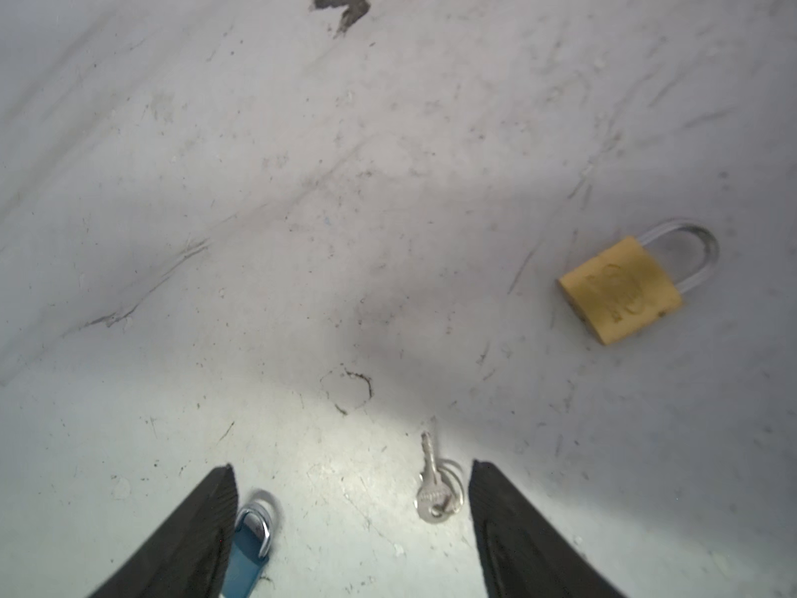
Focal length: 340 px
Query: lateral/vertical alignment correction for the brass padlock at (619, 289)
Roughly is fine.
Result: Shift 0.09 meters right and 0.04 meters up.
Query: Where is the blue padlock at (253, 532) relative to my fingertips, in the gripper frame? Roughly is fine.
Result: Measured from the fingertips in gripper coordinates, the blue padlock at (253, 532) lies 0.05 meters left, 0.09 meters down and 0.04 meters forward.
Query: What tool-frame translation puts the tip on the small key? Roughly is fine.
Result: Move the gripper 0.03 meters right, 0.04 meters down and 0.02 meters forward.
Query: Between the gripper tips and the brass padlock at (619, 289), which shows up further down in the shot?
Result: The gripper tips are further down in the shot.
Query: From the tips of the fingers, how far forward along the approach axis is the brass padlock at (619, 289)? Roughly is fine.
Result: Looks like 0.03 meters.
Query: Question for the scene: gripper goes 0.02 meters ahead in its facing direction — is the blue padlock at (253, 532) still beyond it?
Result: Yes
